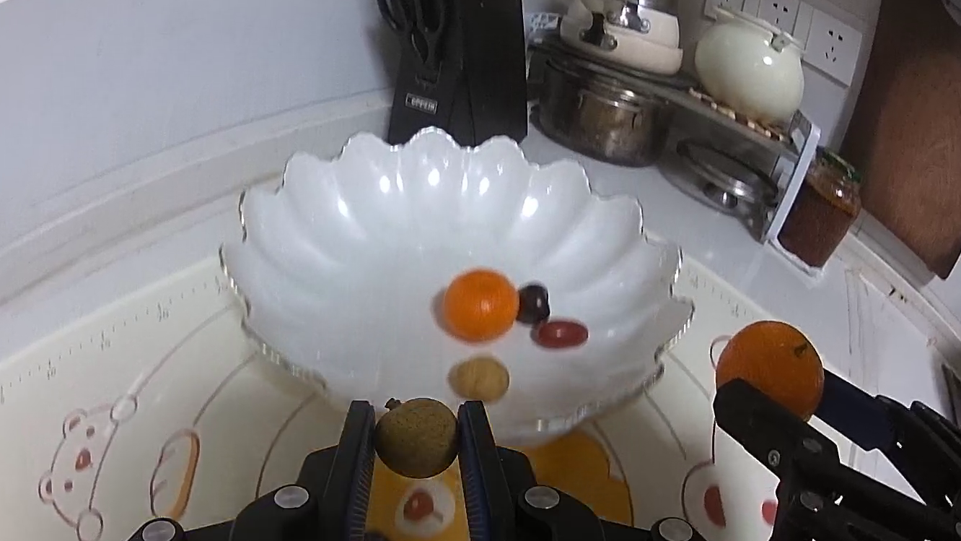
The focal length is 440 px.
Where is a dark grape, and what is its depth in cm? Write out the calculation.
Pixel: (533, 303)
Endpoints: (532, 327), (535, 283)
Size in the image = √((535 − 532)² + (327 − 283)²) = 44 px
Actual size ≈ 2.8 cm
Depth = focal length × actual size ÷ size in the image = 440 × 2.8 ÷ 44 = 28.0 cm
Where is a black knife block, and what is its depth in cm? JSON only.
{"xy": [464, 56], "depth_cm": 37.4}
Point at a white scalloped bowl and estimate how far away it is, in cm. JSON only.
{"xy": [348, 215], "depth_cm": 33.5}
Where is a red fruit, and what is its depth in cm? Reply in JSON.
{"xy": [561, 335], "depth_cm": 26.3}
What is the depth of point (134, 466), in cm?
19.7
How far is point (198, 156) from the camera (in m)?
0.367
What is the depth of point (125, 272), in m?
0.311
